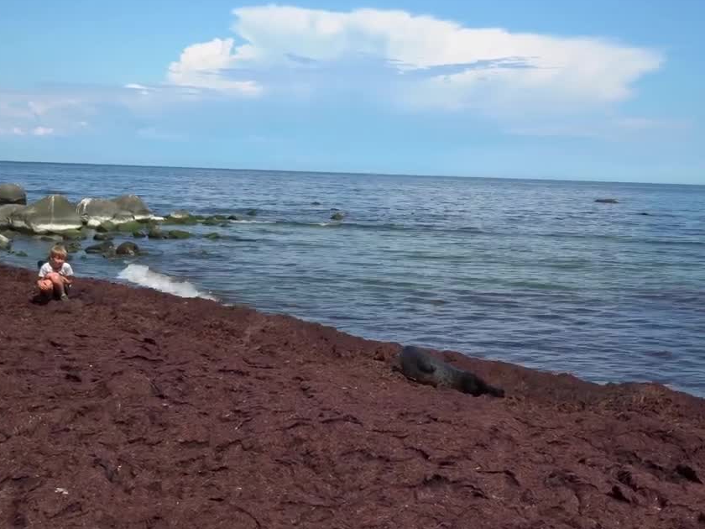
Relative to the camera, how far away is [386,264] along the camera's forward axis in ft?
79.8

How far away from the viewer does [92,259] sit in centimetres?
2224

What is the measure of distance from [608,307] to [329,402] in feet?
36.3

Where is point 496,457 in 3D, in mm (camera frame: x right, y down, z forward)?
(1063, 1422, 6444)

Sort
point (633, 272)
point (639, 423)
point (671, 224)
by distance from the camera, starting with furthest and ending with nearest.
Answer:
point (671, 224) > point (633, 272) > point (639, 423)

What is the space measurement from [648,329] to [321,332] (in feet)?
22.0

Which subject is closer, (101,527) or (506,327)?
(101,527)

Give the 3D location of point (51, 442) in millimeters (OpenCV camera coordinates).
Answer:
(-2158, 1276, 6412)

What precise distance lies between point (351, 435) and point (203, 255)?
1869 cm

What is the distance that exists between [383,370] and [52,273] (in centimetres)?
496

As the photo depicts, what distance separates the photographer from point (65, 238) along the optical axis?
26981mm

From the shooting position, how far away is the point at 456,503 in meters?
5.60

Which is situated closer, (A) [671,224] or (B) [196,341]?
(B) [196,341]

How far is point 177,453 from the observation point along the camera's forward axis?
6314 mm

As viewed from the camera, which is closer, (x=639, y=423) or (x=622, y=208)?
(x=639, y=423)

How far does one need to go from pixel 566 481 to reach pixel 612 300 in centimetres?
1302

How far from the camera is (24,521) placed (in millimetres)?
5081

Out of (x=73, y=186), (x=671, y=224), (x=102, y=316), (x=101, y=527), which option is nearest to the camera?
(x=101, y=527)

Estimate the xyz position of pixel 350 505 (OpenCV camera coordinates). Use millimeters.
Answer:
(-12, 1513, 5513)

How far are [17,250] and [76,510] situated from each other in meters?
19.2

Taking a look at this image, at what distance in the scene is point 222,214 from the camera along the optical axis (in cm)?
4358

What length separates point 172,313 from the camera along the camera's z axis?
11687mm

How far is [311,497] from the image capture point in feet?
18.6
